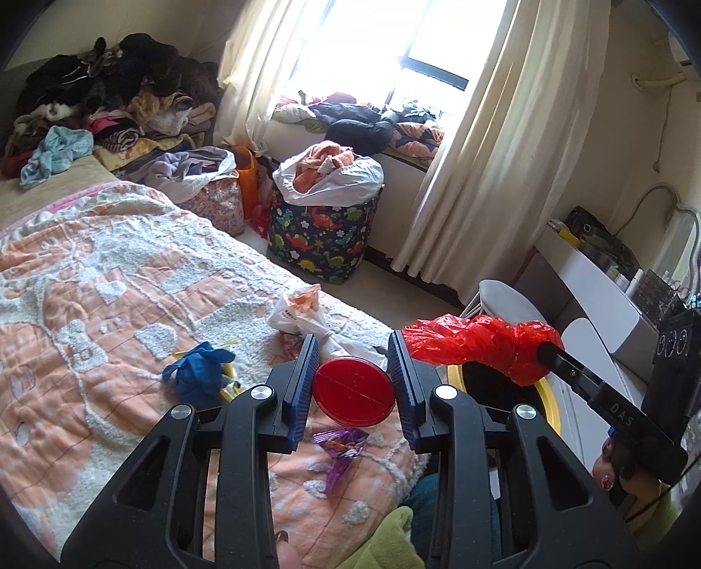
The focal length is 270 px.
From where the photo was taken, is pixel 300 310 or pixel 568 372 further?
pixel 300 310

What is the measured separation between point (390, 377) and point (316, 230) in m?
1.107

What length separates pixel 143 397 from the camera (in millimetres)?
186

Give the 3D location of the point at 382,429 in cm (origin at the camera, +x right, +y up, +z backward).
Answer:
(3.7, -17.5, -27.5)

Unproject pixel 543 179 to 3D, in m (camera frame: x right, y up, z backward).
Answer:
(0.932, 0.479, -0.991)

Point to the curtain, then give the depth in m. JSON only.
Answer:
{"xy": [490, 153], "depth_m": 1.051}

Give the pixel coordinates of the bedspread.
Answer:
(109, 306)

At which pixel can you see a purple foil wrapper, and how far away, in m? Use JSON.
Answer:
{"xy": [339, 453], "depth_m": 0.220}

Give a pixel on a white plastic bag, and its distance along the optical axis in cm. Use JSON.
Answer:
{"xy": [302, 317], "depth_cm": 32.8}

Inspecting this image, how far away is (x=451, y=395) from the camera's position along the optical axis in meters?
0.077

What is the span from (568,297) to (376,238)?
122.8cm

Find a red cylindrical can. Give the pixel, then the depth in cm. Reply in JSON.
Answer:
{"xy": [352, 390], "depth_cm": 10.0}

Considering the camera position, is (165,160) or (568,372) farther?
(165,160)

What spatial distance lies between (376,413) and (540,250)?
1.435m

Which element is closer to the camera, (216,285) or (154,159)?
(216,285)

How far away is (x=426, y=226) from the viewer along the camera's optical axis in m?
1.297

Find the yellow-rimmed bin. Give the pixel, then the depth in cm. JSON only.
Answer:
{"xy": [554, 407], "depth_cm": 35.5}

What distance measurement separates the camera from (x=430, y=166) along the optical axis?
1.188m

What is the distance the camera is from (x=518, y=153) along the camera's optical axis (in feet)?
3.368

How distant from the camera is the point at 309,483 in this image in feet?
0.636

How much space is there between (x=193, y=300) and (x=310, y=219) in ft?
2.878

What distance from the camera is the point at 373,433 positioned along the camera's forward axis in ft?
0.876

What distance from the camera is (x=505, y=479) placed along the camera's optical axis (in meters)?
0.053
